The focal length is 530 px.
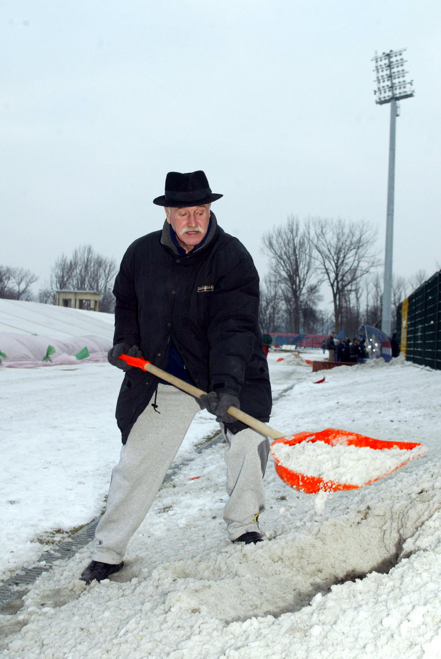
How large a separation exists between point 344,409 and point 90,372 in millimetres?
8075

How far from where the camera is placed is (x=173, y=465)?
4250 mm

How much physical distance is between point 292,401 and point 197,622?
661 cm

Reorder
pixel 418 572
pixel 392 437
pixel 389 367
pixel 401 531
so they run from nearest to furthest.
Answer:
pixel 418 572 < pixel 401 531 < pixel 392 437 < pixel 389 367

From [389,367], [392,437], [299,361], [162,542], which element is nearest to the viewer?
[162,542]

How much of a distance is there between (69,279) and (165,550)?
51501mm

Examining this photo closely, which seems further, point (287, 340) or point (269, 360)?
point (287, 340)

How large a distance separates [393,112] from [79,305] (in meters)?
27.6

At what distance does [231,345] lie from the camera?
7.91 ft

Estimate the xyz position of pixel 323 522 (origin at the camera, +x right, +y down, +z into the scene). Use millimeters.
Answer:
(496, 927, 2541)

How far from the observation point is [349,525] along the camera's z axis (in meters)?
2.49

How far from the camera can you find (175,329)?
98.7 inches

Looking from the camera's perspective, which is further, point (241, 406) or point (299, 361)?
point (299, 361)

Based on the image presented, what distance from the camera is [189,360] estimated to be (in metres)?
2.56

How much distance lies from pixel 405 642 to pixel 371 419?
4.55 metres

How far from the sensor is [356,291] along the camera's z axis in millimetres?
45938

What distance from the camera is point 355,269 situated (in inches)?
1714

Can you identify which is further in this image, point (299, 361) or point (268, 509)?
point (299, 361)

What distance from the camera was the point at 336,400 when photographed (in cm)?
778

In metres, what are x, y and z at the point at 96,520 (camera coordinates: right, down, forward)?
(-0.73, 1.13, 3.12)

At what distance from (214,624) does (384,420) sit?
172 inches

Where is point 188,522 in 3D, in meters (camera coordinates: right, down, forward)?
(-0.19, 1.11, 3.04)

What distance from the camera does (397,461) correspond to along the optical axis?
2.84 metres
